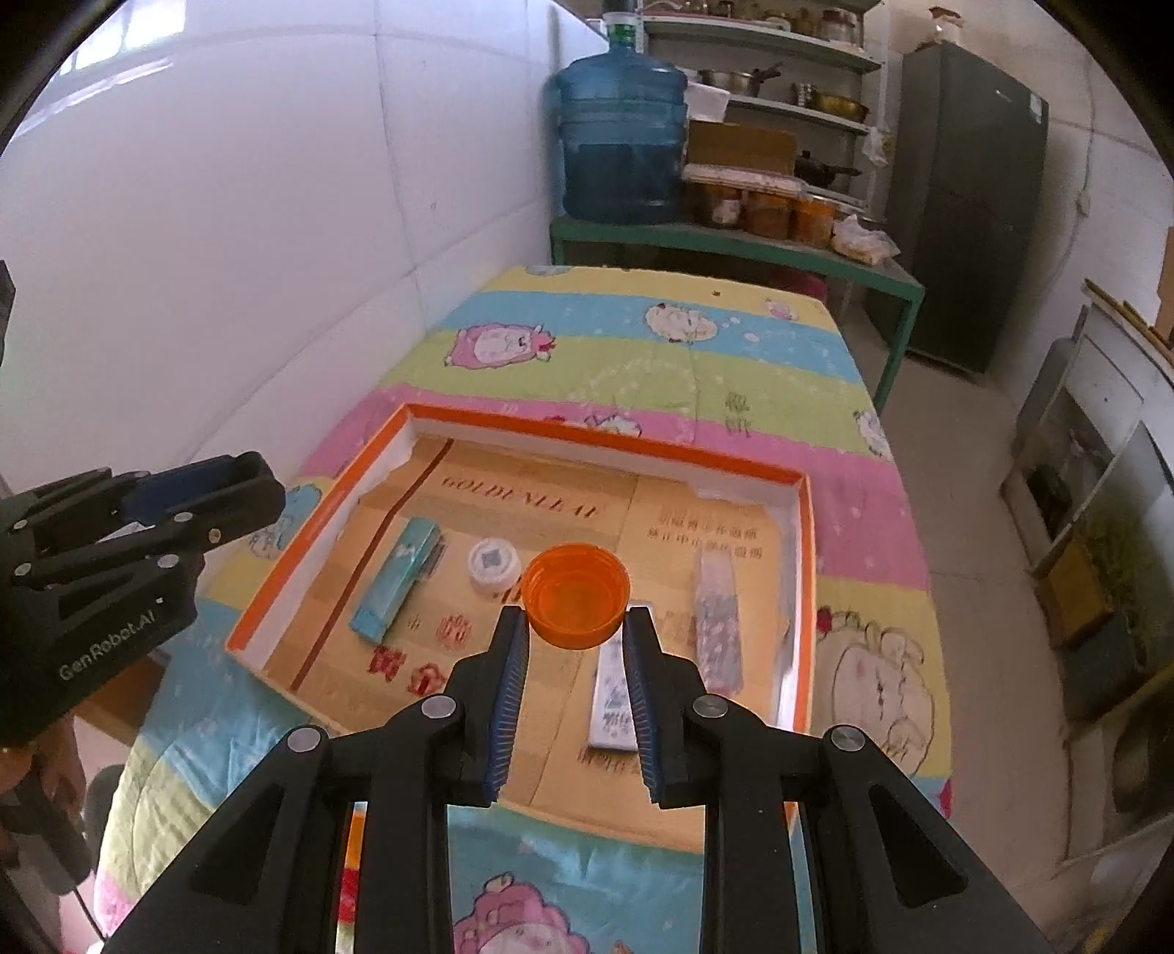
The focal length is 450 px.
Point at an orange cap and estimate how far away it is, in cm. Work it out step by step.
Location: (577, 588)
Edges: (522, 596), (629, 596)
Span in pixels = 629 - 522 = 107 px
Physical span ≈ 3.0 cm
Depth = focal length × physical span / span in pixels = 450 × 3.0 / 107 = 12.6 cm
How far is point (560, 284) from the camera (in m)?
0.582
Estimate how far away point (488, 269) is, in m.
0.618
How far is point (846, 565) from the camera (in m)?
0.259
